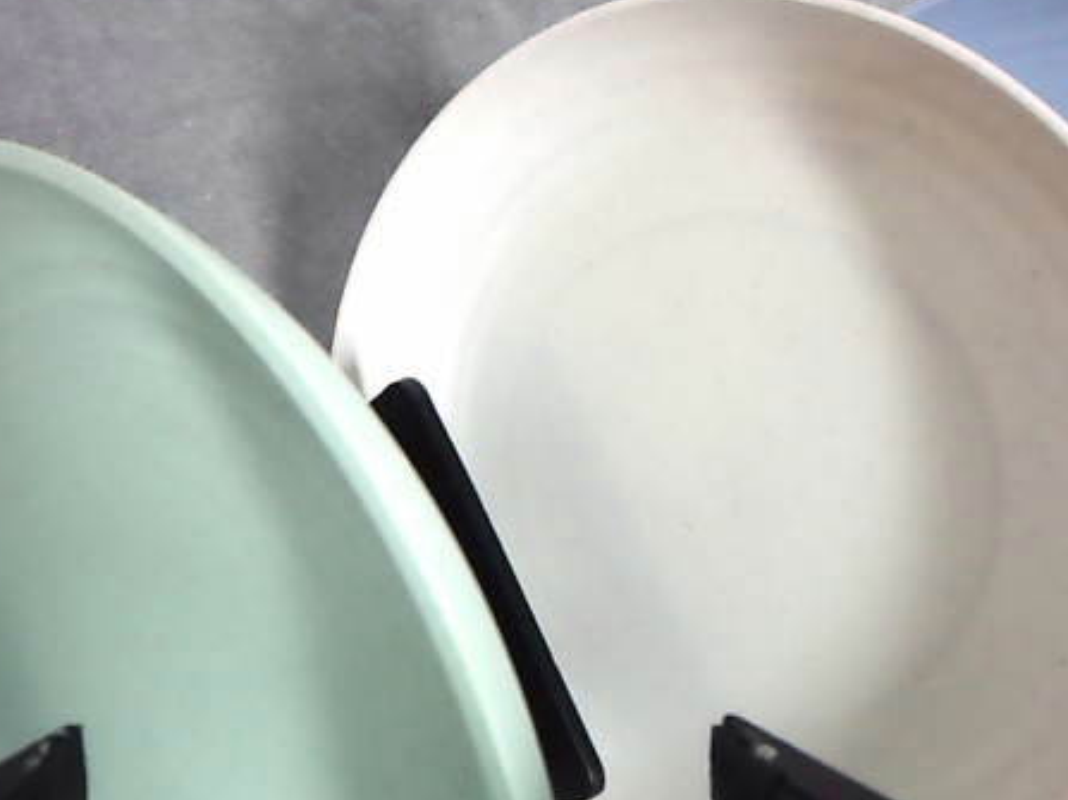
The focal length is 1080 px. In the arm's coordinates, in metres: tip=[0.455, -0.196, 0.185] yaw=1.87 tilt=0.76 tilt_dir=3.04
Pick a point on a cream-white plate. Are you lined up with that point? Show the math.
Cream-white plate: pixel (768, 421)
Where the gripper would land if lowered straight down: (399, 758)
Offset right in the picture ≈ 0.099 m
Offset up in the picture ≈ 0.080 m
Picture right, in the arm's axes = (cos(yaw), sin(yaw)) = (cos(1.87), sin(1.87)) = (-0.295, 0.956)
Picture up, in the arm's axes = (-sin(yaw), cos(yaw)) = (-0.956, -0.295)
Move = offset right · picture right + offset up · picture up = 0.099 · (-0.295, 0.956) + 0.080 · (-0.956, -0.295) = (-0.106, 0.071) m
New position = tip + move = (0.455, -0.196) + (-0.106, 0.071) = (0.349, -0.125) m
Length of the move = √((-0.106)² + 0.071²) = 0.128 m
Lined up (within 0.02 m)? 0.128 ≥ 0.02, so no
